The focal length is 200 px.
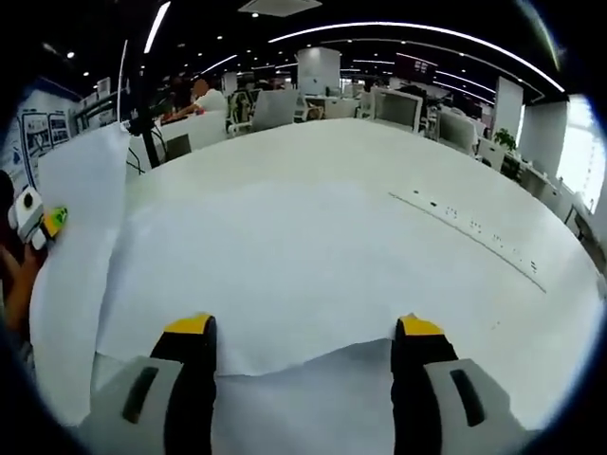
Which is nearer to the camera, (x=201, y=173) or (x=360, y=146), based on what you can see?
(x=201, y=173)

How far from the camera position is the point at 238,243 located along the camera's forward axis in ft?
0.578

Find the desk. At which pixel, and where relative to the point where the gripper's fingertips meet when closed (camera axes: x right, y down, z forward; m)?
(312, 151), offset (0.006, -0.214, 0.251)

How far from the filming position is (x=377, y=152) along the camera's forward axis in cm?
39.4

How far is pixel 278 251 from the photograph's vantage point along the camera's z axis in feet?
0.552

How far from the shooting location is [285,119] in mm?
1676

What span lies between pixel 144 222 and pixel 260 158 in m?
0.230

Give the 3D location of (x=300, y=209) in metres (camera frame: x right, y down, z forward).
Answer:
(-0.004, -0.022, 0.216)

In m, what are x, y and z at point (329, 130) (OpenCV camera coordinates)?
(0.078, -0.303, 0.549)

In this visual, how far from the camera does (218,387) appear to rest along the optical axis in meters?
0.081

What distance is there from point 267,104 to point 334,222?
1943mm

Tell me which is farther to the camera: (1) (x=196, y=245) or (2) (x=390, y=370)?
(1) (x=196, y=245)

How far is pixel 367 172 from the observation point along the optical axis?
0.298 m

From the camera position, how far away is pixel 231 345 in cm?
10.4

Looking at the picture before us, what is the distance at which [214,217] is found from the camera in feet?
0.681

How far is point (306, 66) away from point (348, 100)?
2.975 m

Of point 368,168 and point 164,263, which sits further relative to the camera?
point 368,168

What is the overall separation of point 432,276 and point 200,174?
1.179 feet

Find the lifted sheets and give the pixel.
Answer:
(81, 246)
